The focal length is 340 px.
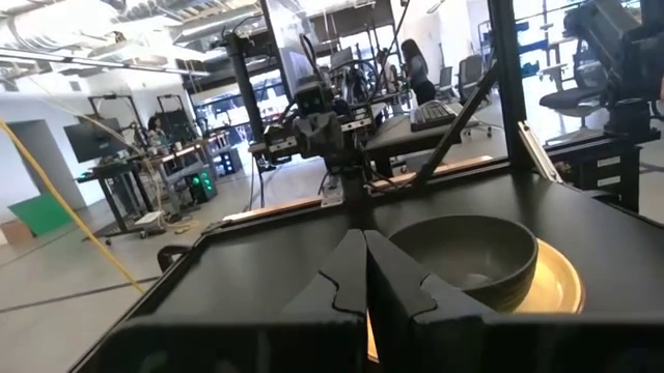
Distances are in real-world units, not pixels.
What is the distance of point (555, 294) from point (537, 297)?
0.016m

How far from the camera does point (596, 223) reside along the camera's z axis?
1.439ft

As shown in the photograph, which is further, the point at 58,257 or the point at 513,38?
the point at 58,257

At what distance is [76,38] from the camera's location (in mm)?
4323

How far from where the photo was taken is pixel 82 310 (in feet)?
8.221

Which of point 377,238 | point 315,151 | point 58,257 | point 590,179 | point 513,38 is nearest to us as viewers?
point 377,238

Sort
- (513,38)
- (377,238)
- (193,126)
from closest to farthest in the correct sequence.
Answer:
(377,238)
(513,38)
(193,126)

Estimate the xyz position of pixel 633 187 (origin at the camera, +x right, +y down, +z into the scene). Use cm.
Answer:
(63.5, -0.5, 70.5)

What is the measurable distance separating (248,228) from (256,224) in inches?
0.85

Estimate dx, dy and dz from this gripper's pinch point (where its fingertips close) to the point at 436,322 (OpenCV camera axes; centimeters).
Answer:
(0.6, 0.2, -5.8)

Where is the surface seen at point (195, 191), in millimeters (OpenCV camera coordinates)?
(-1831, 22, 4411)

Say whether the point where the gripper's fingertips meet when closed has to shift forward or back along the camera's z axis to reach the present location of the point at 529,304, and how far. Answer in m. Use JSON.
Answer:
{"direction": "forward", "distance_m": 0.217}

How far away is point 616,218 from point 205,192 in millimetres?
4502

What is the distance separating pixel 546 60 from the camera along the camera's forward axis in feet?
12.541

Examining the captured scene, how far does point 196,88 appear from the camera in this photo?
5061 mm

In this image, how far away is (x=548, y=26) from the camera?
3730 millimetres

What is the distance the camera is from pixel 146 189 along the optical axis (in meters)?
4.206

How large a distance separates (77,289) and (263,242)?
3147 millimetres

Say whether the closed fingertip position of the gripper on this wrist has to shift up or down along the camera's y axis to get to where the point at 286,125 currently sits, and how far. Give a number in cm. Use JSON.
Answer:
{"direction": "up", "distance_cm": 12.8}

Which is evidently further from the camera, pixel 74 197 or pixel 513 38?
pixel 74 197

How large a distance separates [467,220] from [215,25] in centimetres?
530.7

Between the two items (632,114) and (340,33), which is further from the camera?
(340,33)

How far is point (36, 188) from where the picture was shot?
513.4cm

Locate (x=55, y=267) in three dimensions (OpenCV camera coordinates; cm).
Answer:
(-310.2, 87.2, 368.9)

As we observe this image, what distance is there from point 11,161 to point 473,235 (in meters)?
6.708

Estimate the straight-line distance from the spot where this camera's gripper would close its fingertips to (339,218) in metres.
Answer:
0.595

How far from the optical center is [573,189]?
55.9 centimetres
